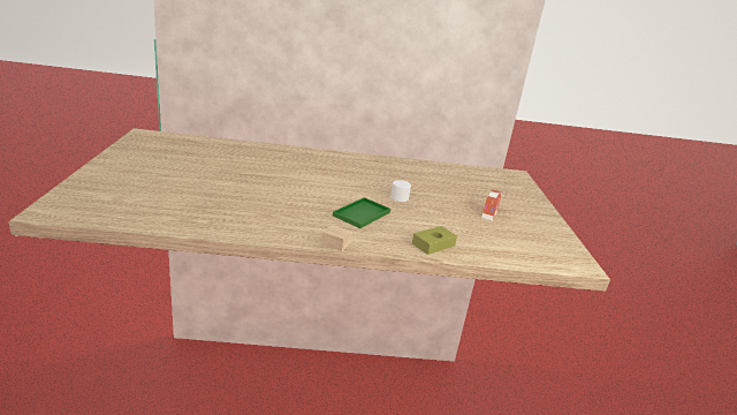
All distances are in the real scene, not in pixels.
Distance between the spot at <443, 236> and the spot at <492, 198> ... 8 inches
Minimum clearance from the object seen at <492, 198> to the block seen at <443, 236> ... 6 inches
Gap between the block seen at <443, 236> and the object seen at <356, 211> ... 4 inches
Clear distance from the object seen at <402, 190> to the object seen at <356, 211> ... 2 inches
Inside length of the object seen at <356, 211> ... 4 inches
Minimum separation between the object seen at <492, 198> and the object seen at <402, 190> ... 7 inches
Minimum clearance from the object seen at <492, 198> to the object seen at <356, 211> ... 8 inches
